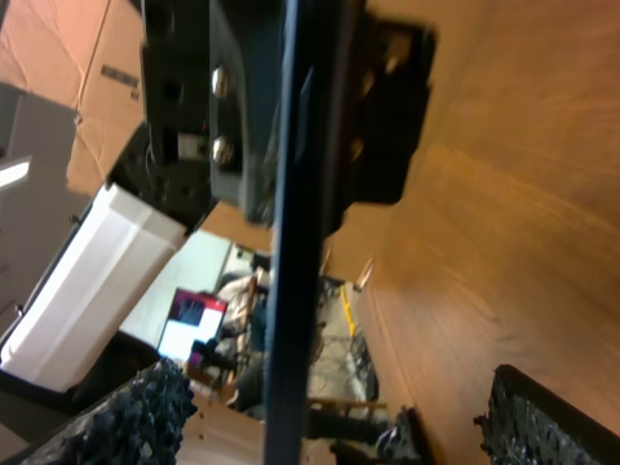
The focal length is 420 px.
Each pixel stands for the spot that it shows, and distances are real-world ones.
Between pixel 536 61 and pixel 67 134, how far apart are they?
3.566 metres

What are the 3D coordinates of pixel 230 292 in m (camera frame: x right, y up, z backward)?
(-0.666, -0.512, -3.644)

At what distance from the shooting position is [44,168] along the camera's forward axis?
338.4 centimetres

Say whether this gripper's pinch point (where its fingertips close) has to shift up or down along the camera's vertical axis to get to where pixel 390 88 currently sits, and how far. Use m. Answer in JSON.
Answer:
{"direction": "up", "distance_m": 0.086}

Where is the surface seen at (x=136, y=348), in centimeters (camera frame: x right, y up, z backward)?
(-15.0, -10.1, -37.6)

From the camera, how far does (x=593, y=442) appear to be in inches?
2.25

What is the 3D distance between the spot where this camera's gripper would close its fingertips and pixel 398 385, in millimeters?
635

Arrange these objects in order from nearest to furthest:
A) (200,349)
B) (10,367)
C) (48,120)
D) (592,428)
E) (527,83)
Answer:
1. (592,428)
2. (10,367)
3. (527,83)
4. (200,349)
5. (48,120)

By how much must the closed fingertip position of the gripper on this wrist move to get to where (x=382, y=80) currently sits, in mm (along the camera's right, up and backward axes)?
(19, 88, -52)

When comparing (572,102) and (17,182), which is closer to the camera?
(572,102)

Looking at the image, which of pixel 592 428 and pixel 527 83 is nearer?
pixel 592 428

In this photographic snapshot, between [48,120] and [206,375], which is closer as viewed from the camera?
[206,375]

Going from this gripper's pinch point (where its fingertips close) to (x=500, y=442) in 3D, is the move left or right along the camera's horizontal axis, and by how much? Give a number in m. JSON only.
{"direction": "right", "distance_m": 0.033}

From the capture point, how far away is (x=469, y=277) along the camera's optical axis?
584 millimetres

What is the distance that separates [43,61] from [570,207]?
0.874 m

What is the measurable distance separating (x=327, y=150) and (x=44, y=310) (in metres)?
0.302

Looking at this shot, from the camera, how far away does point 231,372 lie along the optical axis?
226.1cm

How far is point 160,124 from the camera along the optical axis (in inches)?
6.36

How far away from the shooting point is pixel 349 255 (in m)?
0.963

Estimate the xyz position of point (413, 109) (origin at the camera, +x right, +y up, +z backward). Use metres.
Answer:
(0.038, 0.045, -0.151)

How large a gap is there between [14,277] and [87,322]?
4.024 m

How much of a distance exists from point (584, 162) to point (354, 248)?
1.868 feet

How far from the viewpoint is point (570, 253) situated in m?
0.422

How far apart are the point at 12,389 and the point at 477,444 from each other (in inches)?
17.67

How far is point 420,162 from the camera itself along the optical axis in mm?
894

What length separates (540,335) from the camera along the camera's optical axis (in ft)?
1.398

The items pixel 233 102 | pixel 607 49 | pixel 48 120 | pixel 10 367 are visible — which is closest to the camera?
pixel 233 102
